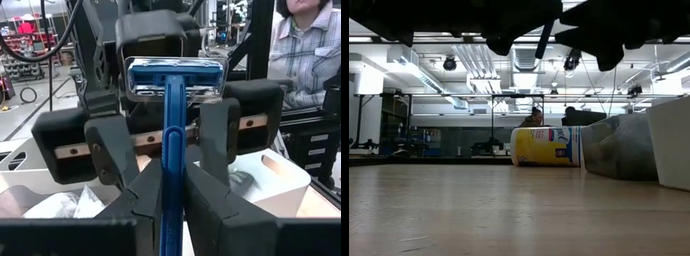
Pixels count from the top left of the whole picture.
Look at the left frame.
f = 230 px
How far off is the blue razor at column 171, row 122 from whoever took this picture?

Somewhere near 10cm.

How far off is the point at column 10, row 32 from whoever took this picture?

Somewhere near 413cm.

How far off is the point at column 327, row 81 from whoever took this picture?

Somewhere near 61cm.

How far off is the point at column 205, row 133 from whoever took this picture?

Somewhere near 15cm.

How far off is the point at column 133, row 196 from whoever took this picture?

Somewhere near 7cm.

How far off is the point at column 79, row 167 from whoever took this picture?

Somewhere near 18cm.

